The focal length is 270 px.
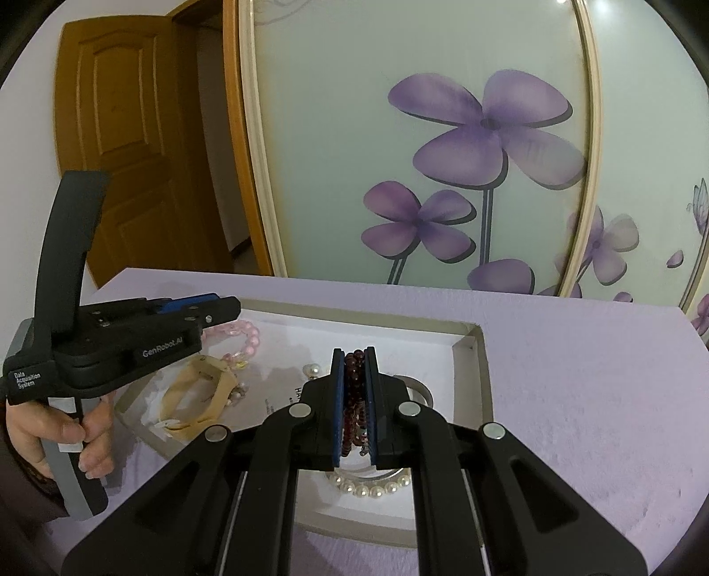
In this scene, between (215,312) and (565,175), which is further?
(565,175)

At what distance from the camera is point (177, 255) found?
4.536 feet

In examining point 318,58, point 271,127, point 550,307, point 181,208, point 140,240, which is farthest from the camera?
point 181,208

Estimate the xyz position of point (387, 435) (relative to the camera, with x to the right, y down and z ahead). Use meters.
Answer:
(0.010, 0.043, 0.070)

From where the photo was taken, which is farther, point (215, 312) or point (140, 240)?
point (140, 240)

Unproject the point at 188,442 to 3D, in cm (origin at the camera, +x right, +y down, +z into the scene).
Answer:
(-13.2, 12.4, 16.3)

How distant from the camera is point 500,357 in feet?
0.742

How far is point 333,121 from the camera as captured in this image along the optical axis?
0.528m

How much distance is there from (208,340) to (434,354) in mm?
237

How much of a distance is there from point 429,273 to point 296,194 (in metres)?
0.394

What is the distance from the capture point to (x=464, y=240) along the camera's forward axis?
0.616 meters

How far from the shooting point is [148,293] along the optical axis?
0.368 meters

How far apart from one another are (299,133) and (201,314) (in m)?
0.555

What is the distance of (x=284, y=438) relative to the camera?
6.5 cm

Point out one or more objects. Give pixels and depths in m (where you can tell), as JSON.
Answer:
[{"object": "dark red bead strand", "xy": [354, 386]}, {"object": "cream band", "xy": [200, 398]}, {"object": "pink bead bracelet", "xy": [243, 339]}, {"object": "tray", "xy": [472, 349], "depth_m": 0.225}, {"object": "pearl bracelet", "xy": [367, 489]}]

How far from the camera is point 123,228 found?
0.975m

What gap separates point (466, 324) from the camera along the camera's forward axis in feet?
0.757

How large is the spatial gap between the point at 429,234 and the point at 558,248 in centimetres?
35.2
